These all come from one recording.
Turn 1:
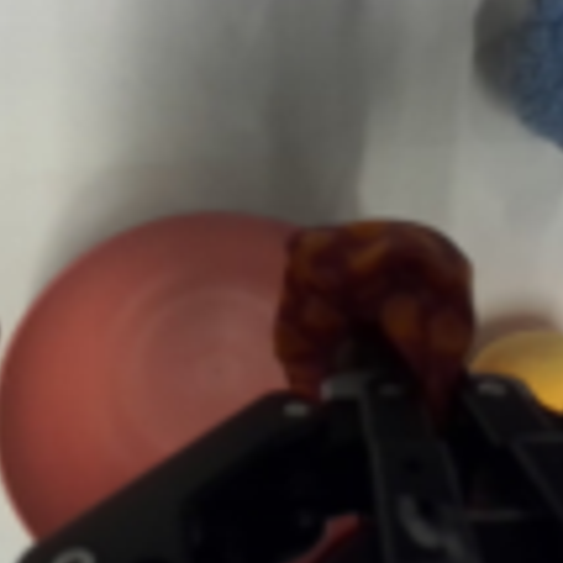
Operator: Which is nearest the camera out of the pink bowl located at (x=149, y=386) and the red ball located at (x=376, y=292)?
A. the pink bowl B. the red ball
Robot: B. the red ball
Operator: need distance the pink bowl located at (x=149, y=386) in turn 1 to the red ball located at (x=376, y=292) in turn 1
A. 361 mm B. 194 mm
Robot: B. 194 mm
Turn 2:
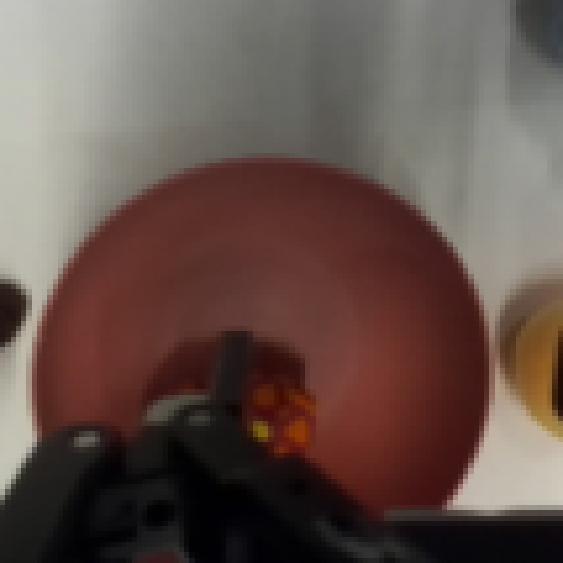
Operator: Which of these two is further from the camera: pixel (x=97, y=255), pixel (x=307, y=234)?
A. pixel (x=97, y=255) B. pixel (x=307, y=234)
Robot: B. pixel (x=307, y=234)
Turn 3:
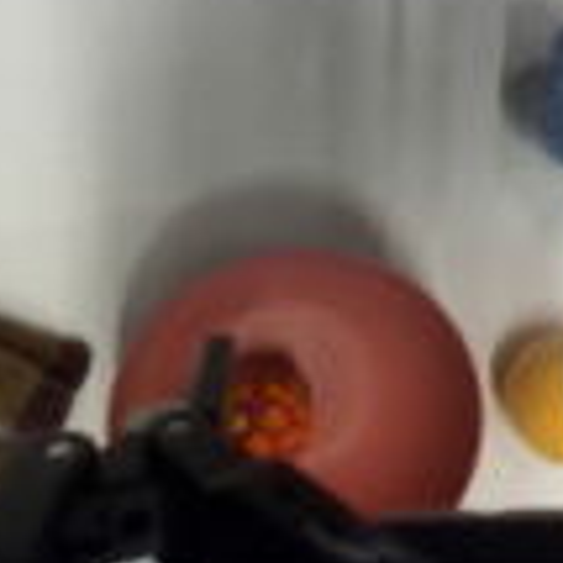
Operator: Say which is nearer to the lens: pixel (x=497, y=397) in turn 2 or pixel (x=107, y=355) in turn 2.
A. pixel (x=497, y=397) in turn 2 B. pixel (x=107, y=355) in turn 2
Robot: B. pixel (x=107, y=355) in turn 2
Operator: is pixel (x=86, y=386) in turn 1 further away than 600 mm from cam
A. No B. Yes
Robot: A. No
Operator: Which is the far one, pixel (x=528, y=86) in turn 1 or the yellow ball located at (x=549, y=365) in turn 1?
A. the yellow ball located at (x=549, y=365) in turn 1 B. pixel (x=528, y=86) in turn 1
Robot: A. the yellow ball located at (x=549, y=365) in turn 1
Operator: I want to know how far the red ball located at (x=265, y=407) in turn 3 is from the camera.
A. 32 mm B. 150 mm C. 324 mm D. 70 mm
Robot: C. 324 mm
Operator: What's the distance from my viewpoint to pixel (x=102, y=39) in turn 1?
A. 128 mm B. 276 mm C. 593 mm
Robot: B. 276 mm
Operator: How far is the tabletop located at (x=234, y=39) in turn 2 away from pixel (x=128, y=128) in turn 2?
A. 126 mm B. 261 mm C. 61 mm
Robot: C. 61 mm
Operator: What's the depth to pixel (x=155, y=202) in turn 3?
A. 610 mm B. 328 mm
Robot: B. 328 mm
